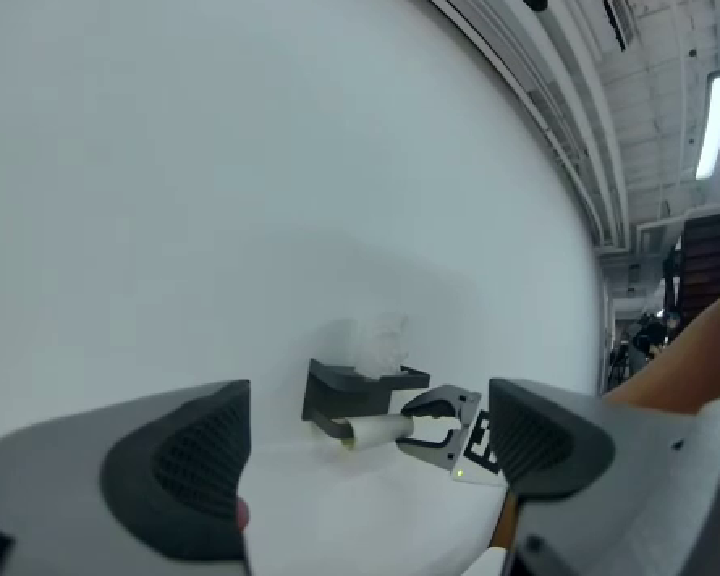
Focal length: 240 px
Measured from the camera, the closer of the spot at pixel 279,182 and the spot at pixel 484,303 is the spot at pixel 279,182.
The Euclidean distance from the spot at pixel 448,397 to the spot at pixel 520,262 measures 0.675 meters.
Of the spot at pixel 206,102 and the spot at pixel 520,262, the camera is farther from the spot at pixel 520,262.
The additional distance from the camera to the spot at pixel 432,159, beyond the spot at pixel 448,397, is 0.213 meters.
